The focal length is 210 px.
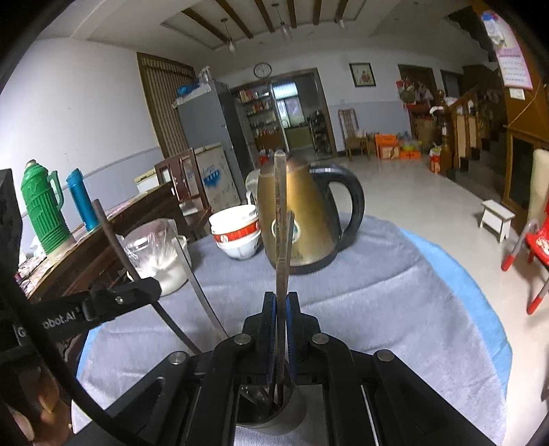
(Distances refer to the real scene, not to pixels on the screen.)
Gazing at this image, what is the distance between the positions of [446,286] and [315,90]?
470.0 centimetres

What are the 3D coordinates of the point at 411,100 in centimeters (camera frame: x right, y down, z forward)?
(287.6, -304.8, 307.2)

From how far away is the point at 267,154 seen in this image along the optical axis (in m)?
3.986

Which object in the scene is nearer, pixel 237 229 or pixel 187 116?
pixel 237 229

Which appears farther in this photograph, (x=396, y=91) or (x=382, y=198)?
(x=396, y=91)

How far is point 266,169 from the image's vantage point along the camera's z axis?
360 millimetres

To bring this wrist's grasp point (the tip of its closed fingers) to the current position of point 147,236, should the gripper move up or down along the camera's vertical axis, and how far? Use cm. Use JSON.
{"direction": "up", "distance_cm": 4.9}

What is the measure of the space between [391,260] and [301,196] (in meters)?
0.214

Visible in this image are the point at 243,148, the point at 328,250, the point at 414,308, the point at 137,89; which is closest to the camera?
the point at 414,308

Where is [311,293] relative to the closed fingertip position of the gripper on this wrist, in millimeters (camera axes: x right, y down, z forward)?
(57, 53, 230)

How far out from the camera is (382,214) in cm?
171.5

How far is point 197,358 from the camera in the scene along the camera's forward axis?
7.1 centimetres

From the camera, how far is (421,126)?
312.2 cm

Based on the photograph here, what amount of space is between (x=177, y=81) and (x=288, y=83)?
2.358m

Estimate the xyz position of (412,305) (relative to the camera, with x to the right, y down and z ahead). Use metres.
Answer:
(0.208, 0.099, 0.268)

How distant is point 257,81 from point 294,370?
15.533ft

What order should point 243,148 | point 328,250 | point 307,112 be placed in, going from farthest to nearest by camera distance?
point 307,112
point 243,148
point 328,250

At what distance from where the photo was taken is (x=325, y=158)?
4232 millimetres

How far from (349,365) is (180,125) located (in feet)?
10.520

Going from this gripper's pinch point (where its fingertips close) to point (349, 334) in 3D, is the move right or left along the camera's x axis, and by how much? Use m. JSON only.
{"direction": "right", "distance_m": 0.101}

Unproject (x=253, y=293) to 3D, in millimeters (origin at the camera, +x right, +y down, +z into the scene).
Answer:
(-46, 99, 395)

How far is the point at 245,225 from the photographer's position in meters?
0.441

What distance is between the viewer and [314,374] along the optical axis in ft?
0.219

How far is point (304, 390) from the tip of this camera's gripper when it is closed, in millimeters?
172

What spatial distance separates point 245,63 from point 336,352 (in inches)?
191.37

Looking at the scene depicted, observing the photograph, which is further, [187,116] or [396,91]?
[396,91]

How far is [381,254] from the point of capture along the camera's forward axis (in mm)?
393
